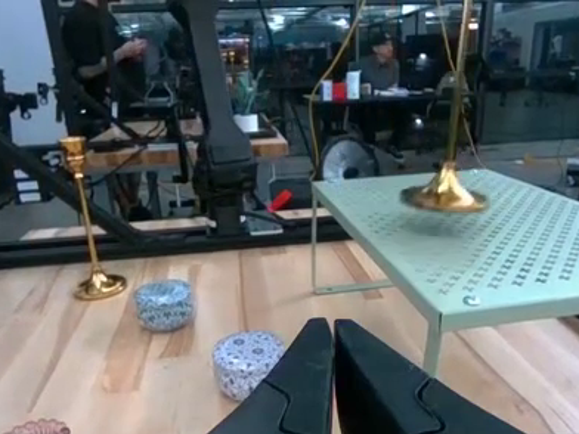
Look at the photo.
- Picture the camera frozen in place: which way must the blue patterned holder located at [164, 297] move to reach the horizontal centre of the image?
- right
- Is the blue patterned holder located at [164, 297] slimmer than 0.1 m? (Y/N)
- Y
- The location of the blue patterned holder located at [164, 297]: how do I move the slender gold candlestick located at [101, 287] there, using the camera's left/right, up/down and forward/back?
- right: 0.112 m; down: 0.006 m; back: 0.108 m
